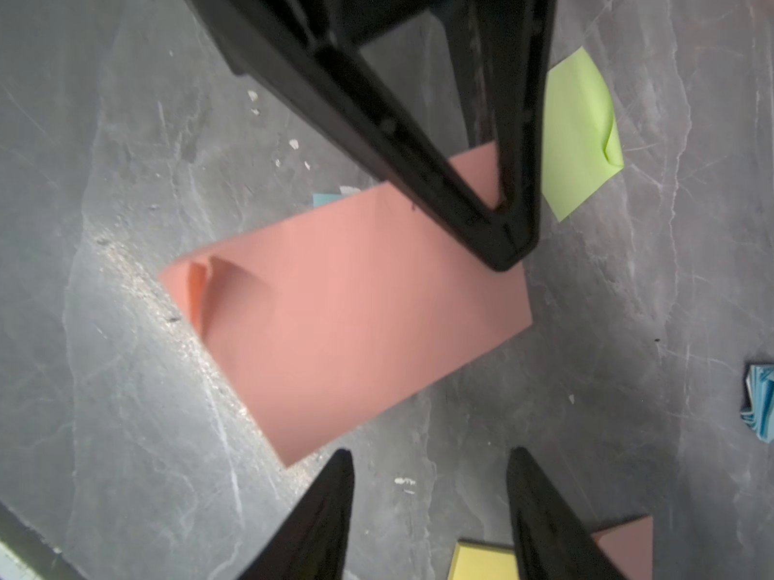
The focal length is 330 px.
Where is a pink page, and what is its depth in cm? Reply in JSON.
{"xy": [340, 306], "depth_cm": 7.5}
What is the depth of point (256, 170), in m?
0.158
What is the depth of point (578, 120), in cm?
20.4
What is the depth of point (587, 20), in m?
0.207
